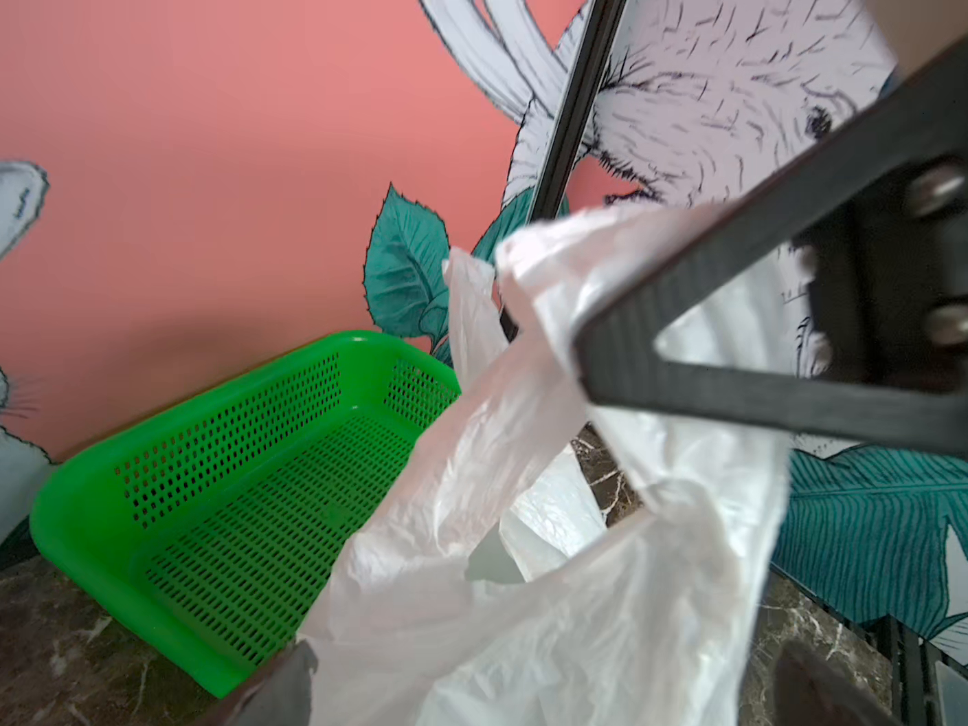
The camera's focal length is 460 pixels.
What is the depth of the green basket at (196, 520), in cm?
43.9
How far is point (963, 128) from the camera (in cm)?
7.3
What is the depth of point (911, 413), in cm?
8.0
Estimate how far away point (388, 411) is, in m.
0.627
